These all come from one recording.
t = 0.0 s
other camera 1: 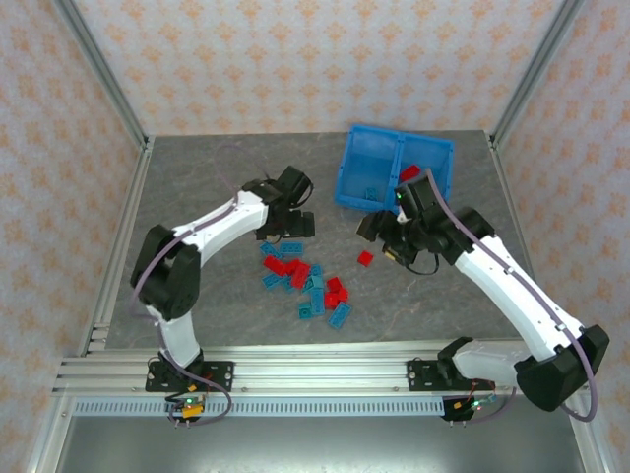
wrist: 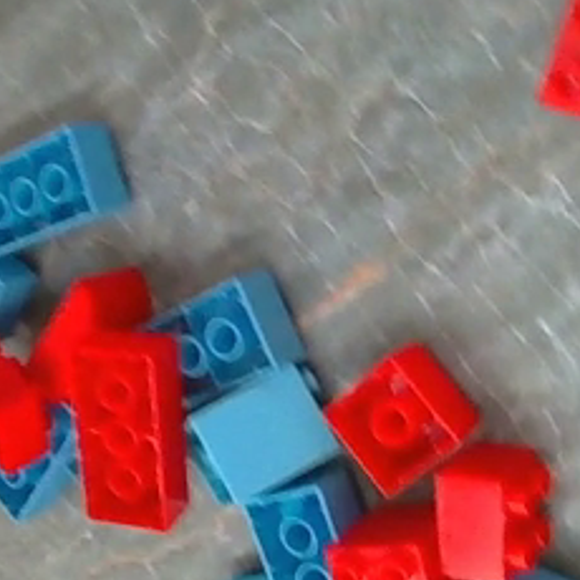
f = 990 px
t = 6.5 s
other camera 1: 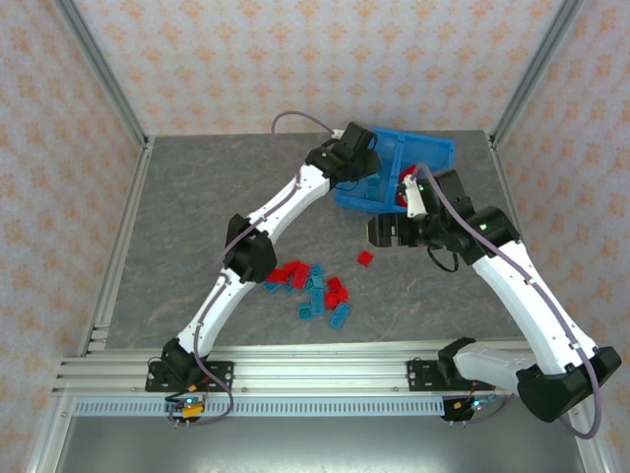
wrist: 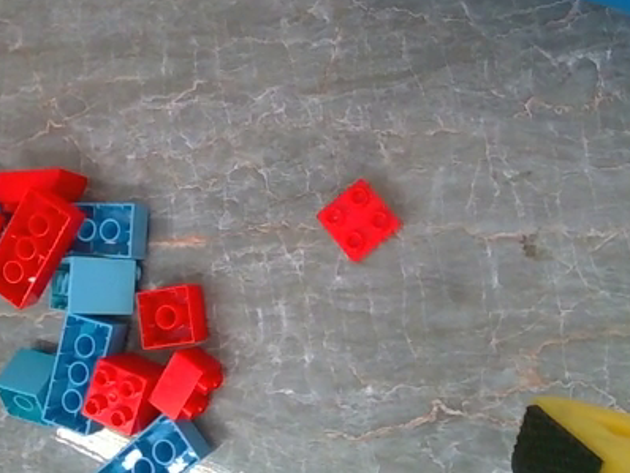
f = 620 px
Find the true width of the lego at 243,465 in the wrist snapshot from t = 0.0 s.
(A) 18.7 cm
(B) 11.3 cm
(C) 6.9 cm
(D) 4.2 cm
D
